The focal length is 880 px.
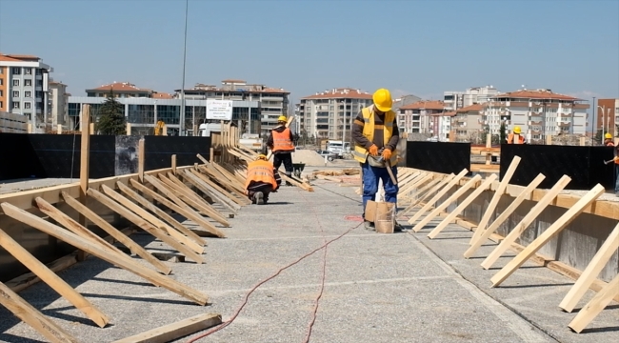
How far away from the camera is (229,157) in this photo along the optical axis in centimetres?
2603

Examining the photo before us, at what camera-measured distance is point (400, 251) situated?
35.4 ft

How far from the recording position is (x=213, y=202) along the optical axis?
18141mm

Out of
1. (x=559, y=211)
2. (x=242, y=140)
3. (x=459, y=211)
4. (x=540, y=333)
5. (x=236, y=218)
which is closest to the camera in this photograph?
(x=540, y=333)

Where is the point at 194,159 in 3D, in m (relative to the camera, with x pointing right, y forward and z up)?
(-3.49, 26.62, 0.36)

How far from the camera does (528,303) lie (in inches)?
297

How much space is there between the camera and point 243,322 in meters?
6.68

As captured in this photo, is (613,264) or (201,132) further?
(201,132)

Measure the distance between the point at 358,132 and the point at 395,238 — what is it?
1.93m

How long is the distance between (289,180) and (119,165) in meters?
6.86

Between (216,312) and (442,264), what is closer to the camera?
(216,312)

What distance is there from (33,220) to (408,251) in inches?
200

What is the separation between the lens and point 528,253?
8156mm

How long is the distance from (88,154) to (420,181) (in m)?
9.06

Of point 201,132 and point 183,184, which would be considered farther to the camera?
point 201,132

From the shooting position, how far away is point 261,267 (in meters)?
9.42

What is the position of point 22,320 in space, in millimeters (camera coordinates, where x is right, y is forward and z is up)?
(-1953, 5957, -1014)

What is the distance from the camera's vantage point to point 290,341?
6121 mm

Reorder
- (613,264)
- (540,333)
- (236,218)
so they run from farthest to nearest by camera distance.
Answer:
(236,218) → (613,264) → (540,333)

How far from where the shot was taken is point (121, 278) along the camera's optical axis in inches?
334

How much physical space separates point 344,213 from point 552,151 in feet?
13.9

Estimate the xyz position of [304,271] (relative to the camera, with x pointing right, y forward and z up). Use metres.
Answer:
(-0.05, 9.16, -1.04)

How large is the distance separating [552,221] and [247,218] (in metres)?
6.14
